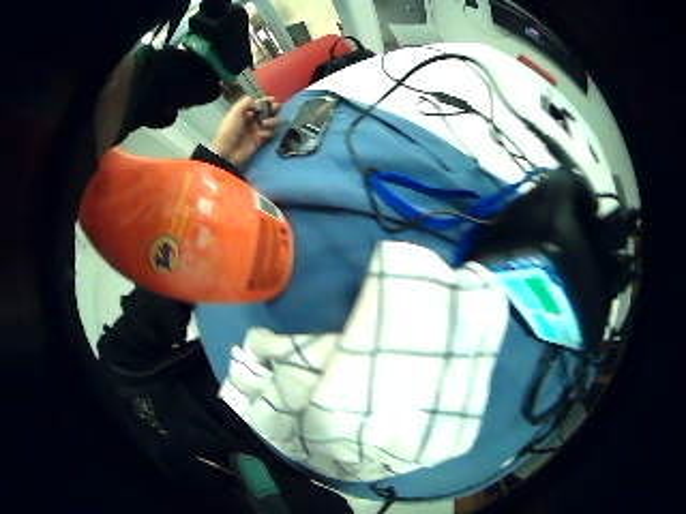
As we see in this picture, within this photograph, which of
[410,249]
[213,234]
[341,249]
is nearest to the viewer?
[213,234]

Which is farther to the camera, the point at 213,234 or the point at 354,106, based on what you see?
the point at 354,106

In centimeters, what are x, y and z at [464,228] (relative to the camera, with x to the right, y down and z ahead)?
(9.5, -1.6, 11.5)

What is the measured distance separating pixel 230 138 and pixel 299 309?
253mm

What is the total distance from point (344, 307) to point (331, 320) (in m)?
0.017

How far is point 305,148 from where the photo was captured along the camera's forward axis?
18.8 centimetres

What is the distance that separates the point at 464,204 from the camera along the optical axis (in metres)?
0.120

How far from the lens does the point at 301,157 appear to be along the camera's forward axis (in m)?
0.192

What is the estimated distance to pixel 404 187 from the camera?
0.140m

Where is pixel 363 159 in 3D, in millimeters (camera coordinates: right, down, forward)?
(16, -93, 158)

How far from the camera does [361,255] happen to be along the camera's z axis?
144 mm

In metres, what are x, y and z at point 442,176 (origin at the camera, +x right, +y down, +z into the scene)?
(0.087, -0.066, 0.129)

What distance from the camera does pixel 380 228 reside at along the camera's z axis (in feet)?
0.470

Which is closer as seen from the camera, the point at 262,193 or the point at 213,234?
the point at 213,234

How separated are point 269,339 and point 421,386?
129 millimetres

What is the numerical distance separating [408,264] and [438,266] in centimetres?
2.1

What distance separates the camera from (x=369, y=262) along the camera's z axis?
0.140 metres

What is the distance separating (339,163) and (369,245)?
10.2 centimetres

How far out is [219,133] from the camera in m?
0.160

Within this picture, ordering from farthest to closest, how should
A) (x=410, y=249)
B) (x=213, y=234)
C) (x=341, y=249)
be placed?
(x=341, y=249) > (x=410, y=249) > (x=213, y=234)

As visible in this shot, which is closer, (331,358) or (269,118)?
(331,358)

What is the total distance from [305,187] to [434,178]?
127mm

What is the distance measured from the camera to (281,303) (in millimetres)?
152
